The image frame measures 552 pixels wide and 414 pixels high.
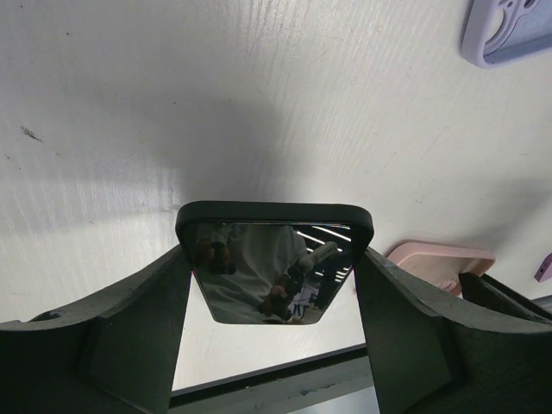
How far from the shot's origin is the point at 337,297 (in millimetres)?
295

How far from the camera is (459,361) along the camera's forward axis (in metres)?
0.064

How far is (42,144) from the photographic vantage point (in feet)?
0.417

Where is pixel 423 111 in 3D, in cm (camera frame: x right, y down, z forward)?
(7.8, -5.4, 18.1)

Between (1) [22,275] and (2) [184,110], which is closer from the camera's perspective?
(2) [184,110]

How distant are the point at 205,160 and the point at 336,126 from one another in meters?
0.066

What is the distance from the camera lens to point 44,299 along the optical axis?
0.597 ft

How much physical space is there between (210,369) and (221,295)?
193mm

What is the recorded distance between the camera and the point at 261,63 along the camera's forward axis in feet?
0.440

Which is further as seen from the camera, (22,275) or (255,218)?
(22,275)

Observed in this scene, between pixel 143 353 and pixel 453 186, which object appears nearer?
pixel 143 353

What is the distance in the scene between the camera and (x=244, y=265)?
135 mm

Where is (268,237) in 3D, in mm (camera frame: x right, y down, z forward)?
(-3, 9, 120)

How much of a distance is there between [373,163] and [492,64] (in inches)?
2.90

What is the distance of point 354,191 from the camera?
0.206 meters

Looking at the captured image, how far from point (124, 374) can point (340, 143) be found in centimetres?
13.9

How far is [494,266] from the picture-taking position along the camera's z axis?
0.377 meters
